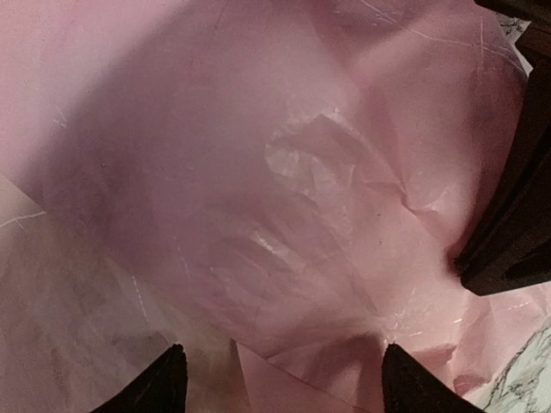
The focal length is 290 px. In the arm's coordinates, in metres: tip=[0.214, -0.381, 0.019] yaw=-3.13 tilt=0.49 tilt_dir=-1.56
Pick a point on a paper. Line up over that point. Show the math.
Paper: pixel (286, 163)
Going straight down, the gripper lands at: (283, 358)
Offset right in the image ≈ 0.002 m
Offset up in the image ≈ 0.070 m
Image right, in the arm's axes = (cos(yaw), sin(yaw)) = (cos(-3.13), sin(-3.13)) = (-1.000, -0.012)
Image up, in the arm's axes = (-sin(yaw), cos(yaw)) = (0.012, -1.000)
Move = offset right × image right + offset up × image up = 0.002 × (-1.000, -0.012) + 0.070 × (0.012, -1.000) = (-0.001, -0.070) m
Goal = tip + move = (0.214, -0.381) + (-0.001, -0.070) = (0.213, -0.451) m
Distance to move = √((-0.001)² + (-0.070)²) = 0.070 m
Lined up before the move (within 0.02 m)? 0.070 ≥ 0.02, so no
